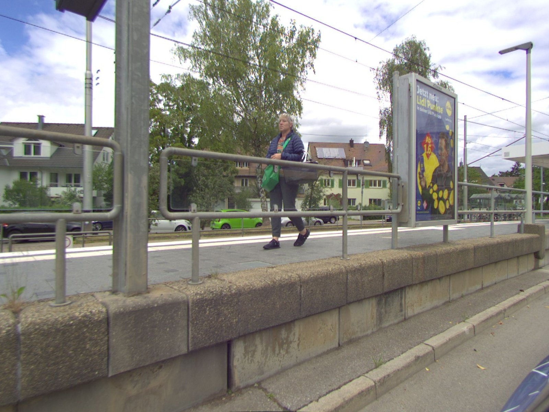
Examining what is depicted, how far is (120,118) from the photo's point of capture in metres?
2.09

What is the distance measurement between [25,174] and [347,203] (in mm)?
43075

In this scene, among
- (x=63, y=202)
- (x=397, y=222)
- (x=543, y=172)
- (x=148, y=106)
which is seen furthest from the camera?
(x=543, y=172)

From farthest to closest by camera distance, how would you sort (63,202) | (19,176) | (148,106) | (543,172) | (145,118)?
(543,172) → (19,176) → (63,202) → (148,106) → (145,118)

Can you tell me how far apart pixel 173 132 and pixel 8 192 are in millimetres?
15809

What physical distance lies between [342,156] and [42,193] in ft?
91.3

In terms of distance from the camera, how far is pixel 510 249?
236 inches

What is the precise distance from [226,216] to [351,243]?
8.74ft

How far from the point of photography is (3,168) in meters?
33.8

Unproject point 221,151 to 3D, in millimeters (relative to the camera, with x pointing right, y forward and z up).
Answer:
(-386, 2465, 381)

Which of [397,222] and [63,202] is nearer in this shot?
[397,222]

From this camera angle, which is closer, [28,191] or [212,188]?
[212,188]

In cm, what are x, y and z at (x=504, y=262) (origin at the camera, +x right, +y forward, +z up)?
(406, 606, -95)

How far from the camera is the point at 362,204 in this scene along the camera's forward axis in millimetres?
3635

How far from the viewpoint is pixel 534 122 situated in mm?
7435

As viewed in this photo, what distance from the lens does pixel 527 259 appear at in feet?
22.4

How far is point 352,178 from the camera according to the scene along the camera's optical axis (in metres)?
3.41

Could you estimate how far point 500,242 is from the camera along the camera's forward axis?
5643 mm

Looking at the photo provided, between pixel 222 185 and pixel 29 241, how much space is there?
19402 millimetres

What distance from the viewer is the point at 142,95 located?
2.08 metres

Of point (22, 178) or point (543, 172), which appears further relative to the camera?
point (543, 172)

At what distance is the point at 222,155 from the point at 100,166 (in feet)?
131

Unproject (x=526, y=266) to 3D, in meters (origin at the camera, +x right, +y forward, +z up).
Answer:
(4.96, 6.79, -1.14)
